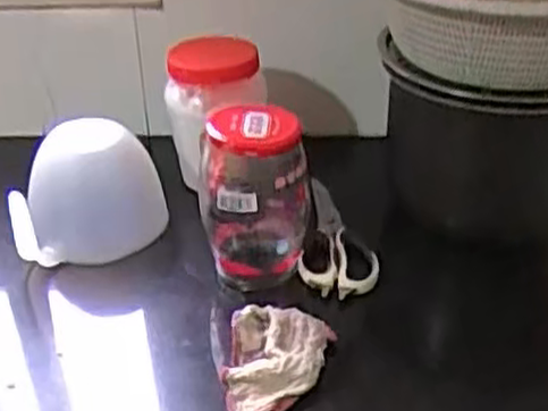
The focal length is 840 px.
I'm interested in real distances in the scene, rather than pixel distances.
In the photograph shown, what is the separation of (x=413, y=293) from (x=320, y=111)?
0.36 meters

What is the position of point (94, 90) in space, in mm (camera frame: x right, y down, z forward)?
(-242, -153, 1148)

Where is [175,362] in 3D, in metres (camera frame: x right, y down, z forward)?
(-0.085, 0.135, 0.707)

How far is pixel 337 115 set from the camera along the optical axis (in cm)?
110.8

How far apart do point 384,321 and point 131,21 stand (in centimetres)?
48.1

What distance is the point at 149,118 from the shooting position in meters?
1.19

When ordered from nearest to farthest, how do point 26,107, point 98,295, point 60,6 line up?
point 98,295 < point 60,6 < point 26,107

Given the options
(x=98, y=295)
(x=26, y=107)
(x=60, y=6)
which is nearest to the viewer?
(x=98, y=295)

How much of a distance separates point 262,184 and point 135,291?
187 millimetres

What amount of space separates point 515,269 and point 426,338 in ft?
0.35

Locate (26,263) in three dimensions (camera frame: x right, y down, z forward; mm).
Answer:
(-252, 60, 846)

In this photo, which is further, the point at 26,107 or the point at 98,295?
the point at 26,107

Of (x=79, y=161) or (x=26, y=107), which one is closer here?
(x=79, y=161)

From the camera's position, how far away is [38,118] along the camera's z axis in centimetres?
117.1

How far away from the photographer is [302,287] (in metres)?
0.80

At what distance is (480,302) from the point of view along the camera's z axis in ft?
2.61

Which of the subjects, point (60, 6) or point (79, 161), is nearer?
point (79, 161)

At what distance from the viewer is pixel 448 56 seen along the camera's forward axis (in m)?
0.78

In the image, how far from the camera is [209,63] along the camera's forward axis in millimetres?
928

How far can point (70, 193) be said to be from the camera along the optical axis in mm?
947

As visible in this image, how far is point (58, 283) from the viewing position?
0.85 m

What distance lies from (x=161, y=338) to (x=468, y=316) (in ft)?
0.96

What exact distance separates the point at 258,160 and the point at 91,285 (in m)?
0.24
